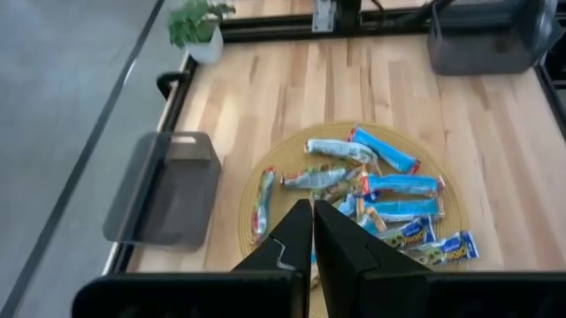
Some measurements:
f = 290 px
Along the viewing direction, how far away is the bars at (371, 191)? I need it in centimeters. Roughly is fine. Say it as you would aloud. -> Forty-five centimetres.
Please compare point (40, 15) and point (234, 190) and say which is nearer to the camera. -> Point (234, 190).
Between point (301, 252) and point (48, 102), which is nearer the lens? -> Point (301, 252).
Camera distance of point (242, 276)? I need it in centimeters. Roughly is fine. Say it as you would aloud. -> Three centimetres.
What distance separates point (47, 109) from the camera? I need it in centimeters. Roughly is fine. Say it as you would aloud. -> One hundred ninety-three centimetres.
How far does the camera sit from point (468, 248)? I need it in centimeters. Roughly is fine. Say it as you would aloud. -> Forty-one centimetres.
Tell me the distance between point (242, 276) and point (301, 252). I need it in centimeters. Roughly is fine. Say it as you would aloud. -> Three centimetres.
